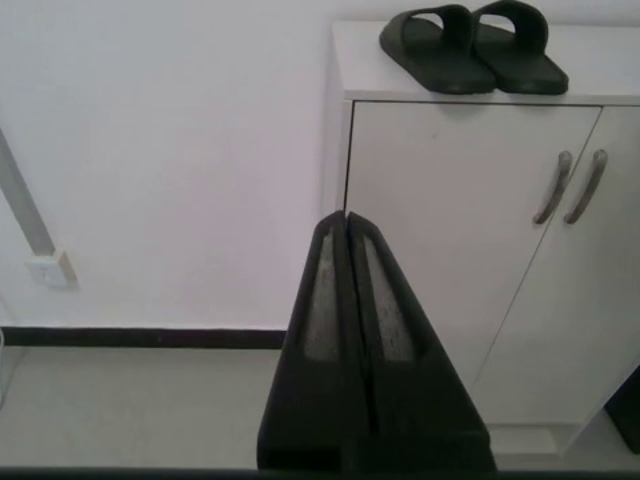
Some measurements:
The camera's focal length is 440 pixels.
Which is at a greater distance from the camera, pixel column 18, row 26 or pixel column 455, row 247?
Pixel column 18, row 26.
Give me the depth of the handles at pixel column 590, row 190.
Around 516 millimeters.
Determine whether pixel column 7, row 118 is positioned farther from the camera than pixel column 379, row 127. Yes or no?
Yes.
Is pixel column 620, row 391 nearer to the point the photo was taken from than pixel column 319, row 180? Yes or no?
No.
